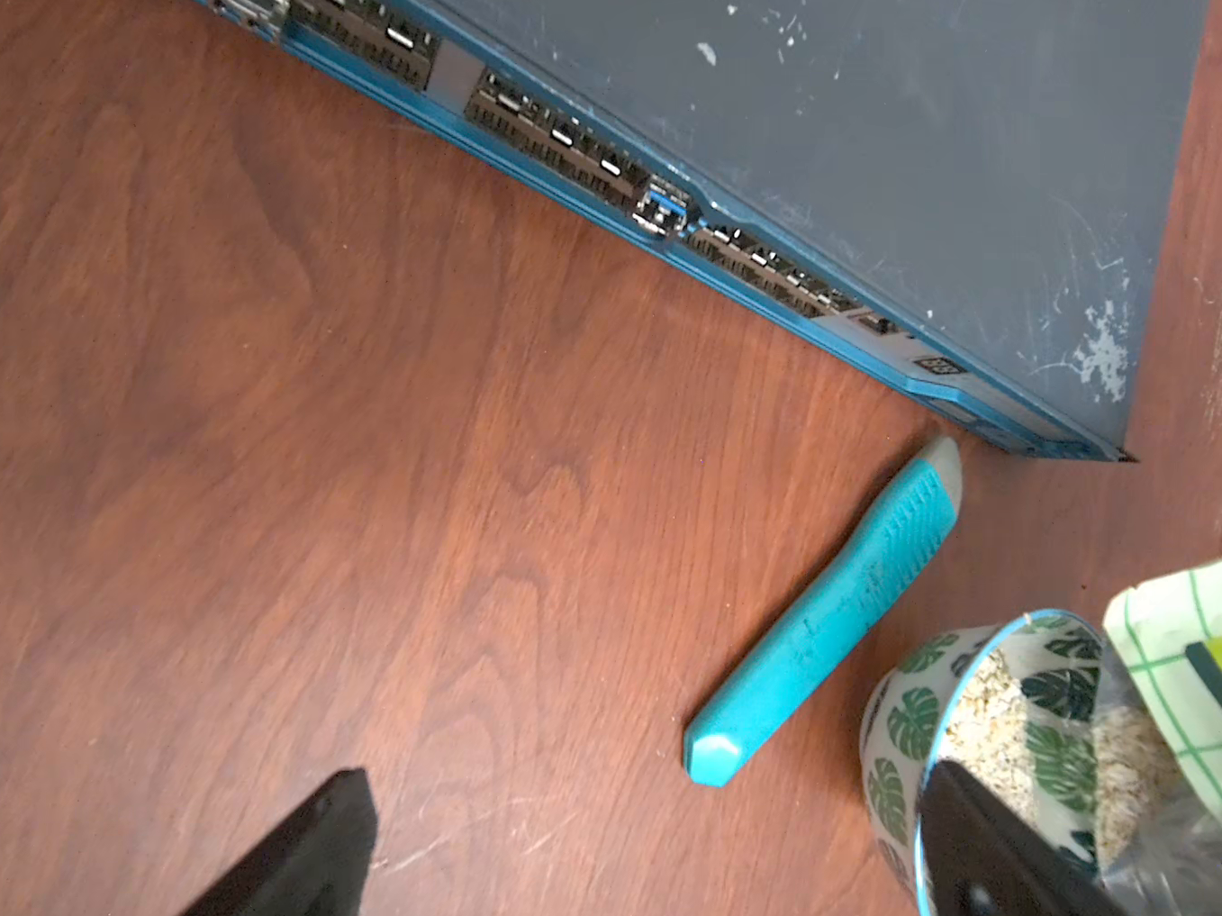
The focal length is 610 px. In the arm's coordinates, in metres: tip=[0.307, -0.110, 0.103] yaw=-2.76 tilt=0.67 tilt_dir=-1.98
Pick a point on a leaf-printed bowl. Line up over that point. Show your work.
Leaf-printed bowl: pixel (1046, 644)
Where the gripper would land: (499, 625)
Offset right in the picture ≈ 0.198 m
Offset up in the picture ≈ -0.025 m
Picture right, in the arm's axes = (cos(yaw), sin(yaw)) = (cos(-2.76), sin(-2.76)) = (-0.928, -0.372)
Picture up, in the arm's axes = (-sin(yaw), cos(yaw)) = (0.372, -0.928)
Move = offset right × picture right + offset up × picture up = 0.198 × (-0.928, -0.372) + (-0.025) × (0.372, -0.928) = (-0.193, -0.050) m
Goal = tip + move = (0.307, -0.110) + (-0.193, -0.050) = (0.114, -0.160) m
Distance to move = √((-0.193)² + (-0.050)²) = 0.199 m
Lined up to begin with (within 0.02 m)? 0.199 ≥ 0.02, so no
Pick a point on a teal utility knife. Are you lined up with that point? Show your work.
Teal utility knife: pixel (855, 592)
Where the gripper would land: (499, 625)
Offset right in the picture ≈ 0.127 m
Offset up in the picture ≈ -0.003 m
Picture right, in the arm's axes = (cos(yaw), sin(yaw)) = (cos(-2.76), sin(-2.76)) = (-0.928, -0.372)
Picture up, in the arm's axes = (-sin(yaw), cos(yaw)) = (0.372, -0.928)
Move = offset right × picture right + offset up × picture up = 0.127 × (-0.928, -0.372) + (-0.003) × (0.372, -0.928) = (-0.119, -0.044) m
Goal = tip + move = (0.307, -0.110) + (-0.119, -0.044) = (0.188, -0.154) m
Distance to move = √((-0.119)² + (-0.044)²) = 0.127 m
Lined up (within 0.02 m)? 0.127 ≥ 0.02, so no
